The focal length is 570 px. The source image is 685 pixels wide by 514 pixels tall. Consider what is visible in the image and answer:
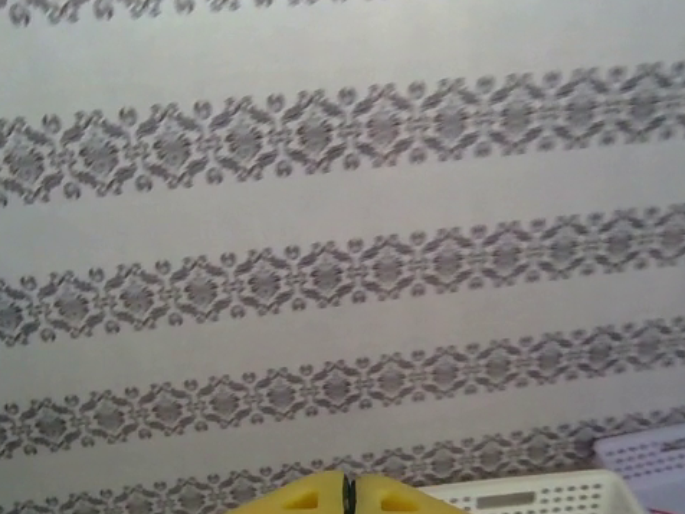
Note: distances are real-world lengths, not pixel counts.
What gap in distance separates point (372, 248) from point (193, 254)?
0.165 metres

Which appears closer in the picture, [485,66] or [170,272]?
[485,66]

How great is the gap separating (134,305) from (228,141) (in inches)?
7.12

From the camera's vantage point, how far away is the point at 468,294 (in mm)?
574

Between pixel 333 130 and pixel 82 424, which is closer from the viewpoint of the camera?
pixel 333 130

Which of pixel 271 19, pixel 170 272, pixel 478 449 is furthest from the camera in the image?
pixel 478 449

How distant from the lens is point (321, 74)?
473 millimetres

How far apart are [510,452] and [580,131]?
0.382 meters

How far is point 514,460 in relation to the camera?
2.218ft

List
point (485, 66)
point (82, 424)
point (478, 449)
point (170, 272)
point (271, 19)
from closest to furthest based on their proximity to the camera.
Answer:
1. point (271, 19)
2. point (485, 66)
3. point (170, 272)
4. point (82, 424)
5. point (478, 449)

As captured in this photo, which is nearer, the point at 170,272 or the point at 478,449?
the point at 170,272

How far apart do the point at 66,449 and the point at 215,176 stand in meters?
0.343

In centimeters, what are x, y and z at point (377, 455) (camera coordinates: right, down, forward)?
(4.1, 23.1, 64.5)

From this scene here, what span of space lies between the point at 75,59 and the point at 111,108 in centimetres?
4.2

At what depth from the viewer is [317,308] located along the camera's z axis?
559 millimetres

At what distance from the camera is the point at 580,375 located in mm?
636

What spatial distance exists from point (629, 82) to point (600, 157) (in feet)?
0.222

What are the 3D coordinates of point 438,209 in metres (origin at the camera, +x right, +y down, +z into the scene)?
(0.090, -0.044, 0.534)

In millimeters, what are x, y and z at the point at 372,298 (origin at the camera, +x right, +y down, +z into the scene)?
(29, 42, 563)

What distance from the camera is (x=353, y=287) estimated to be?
0.555m

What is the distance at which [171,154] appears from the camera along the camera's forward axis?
482 mm

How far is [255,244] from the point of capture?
0.524 metres

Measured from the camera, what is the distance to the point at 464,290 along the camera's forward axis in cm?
57.1
